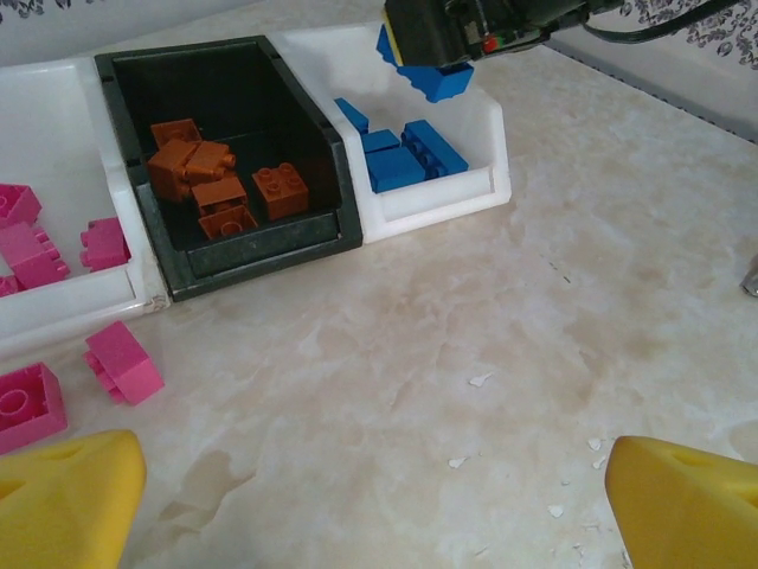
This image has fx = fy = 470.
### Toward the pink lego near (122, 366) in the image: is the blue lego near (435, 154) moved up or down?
Down.

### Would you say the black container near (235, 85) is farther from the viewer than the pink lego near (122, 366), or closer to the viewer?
Farther.

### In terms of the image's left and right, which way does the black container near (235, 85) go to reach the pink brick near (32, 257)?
Left.

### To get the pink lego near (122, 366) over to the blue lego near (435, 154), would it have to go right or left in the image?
Right.

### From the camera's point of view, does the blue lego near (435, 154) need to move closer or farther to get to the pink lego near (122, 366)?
Closer.

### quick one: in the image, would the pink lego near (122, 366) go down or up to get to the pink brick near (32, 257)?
Up.

